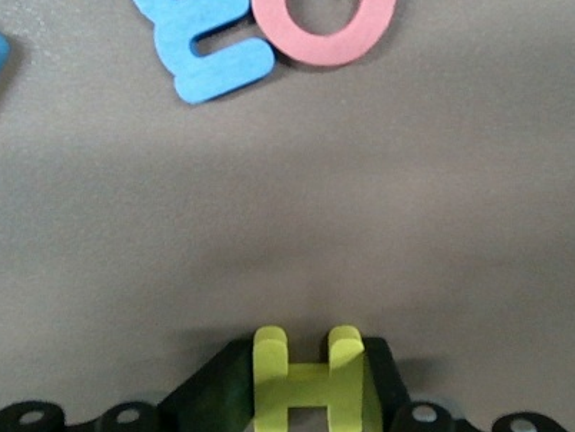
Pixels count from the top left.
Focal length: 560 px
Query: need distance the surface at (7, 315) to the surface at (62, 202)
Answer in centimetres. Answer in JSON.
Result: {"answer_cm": 3.5}
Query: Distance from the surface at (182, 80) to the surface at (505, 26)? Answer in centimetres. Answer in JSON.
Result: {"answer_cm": 7.8}
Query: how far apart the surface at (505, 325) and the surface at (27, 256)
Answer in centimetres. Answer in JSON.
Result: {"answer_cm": 12.8}
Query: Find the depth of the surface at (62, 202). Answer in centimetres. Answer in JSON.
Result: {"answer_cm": 14.4}
